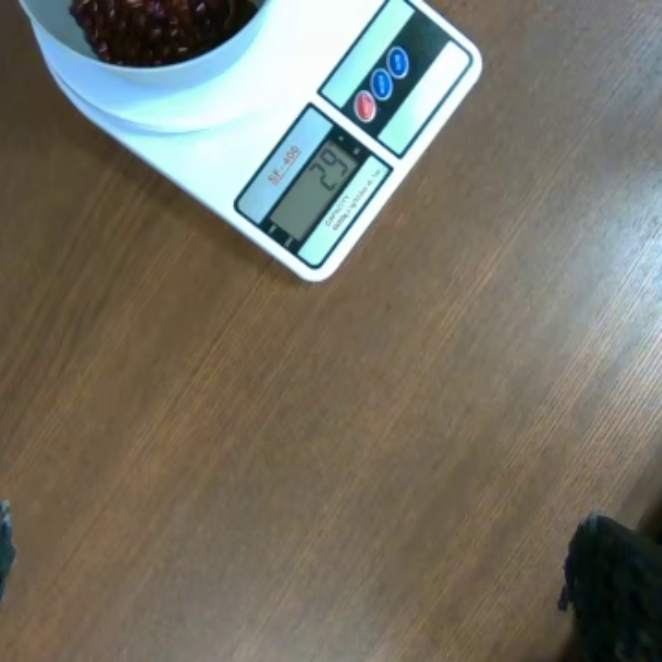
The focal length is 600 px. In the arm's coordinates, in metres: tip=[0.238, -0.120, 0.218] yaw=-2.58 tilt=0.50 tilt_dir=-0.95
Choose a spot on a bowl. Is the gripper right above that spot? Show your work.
Bowl: pixel (70, 52)
Where the gripper would land: (311, 414)
Offset right in the image: about -0.100 m
Offset up in the image: about 0.155 m
Image right, in the arm's axes = (cos(yaw), sin(yaw)) = (cos(-2.58), sin(-2.58)) = (-0.846, -0.533)
Image up, in the arm's axes = (-sin(yaw), cos(yaw)) = (0.533, -0.846)
Move = offset right * image right + offset up * image up = -0.100 * (-0.846, -0.533) + 0.155 * (0.533, -0.846) = (0.167, -0.078) m
Target = tip + move = (0.238, -0.120) + (0.167, -0.078) = (0.405, -0.198) m
Length of the move = sqrt(0.167^2 + (-0.078)^2) = 0.184 m
Lined up (within 0.02 m)? 0.184 >= 0.02, so no
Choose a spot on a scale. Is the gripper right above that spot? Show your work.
Scale: pixel (291, 140)
Where the gripper would land: (311, 414)
Offset right in the image: about -0.012 m
Offset up in the image: about 0.142 m
Image right, in the arm's axes = (cos(yaw), sin(yaw)) = (cos(-2.58), sin(-2.58)) = (-0.846, -0.533)
Image up, in the arm's axes = (-sin(yaw), cos(yaw)) = (0.533, -0.846)
Move = offset right * image right + offset up * image up = -0.012 * (-0.846, -0.533) + 0.142 * (0.533, -0.846) = (0.086, -0.114) m
Target = tip + move = (0.238, -0.120) + (0.086, -0.114) = (0.324, -0.234) m
Length of the move = sqrt(0.086^2 + (-0.114)^2) = 0.143 m
Lined up (within 0.02 m)? 0.143 >= 0.02, so no
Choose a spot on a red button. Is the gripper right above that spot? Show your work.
Red button: pixel (365, 102)
Where the gripper would land: (311, 414)
Offset right in the image: about 0.026 m
Offset up in the image: about 0.164 m
Image right, in the arm's axes = (cos(yaw), sin(yaw)) = (cos(-2.58), sin(-2.58)) = (-0.846, -0.533)
Image up, in the arm's axes = (-sin(yaw), cos(yaw)) = (0.533, -0.846)
Move = offset right * image right + offset up * image up = 0.026 * (-0.846, -0.533) + 0.164 * (0.533, -0.846) = (0.065, -0.153) m
Target = tip + move = (0.238, -0.120) + (0.065, -0.153) = (0.303, -0.273) m
Length of the move = sqrt(0.065^2 + (-0.153)^2) = 0.166 m
Lined up (within 0.02 m)? 0.166 >= 0.02, so no
